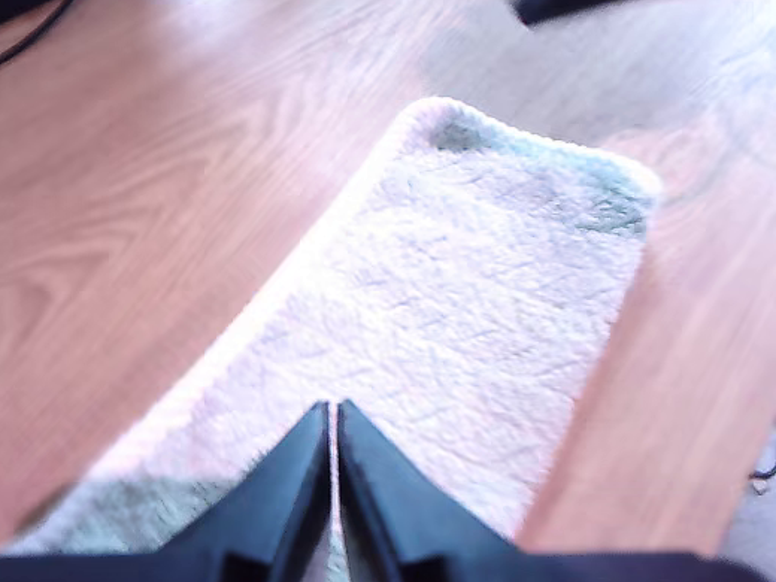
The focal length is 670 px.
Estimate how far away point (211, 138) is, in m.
0.356
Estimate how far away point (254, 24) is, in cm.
41.2
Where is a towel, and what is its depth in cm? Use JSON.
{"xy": [451, 296], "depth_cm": 30.5}
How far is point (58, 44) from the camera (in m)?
0.391
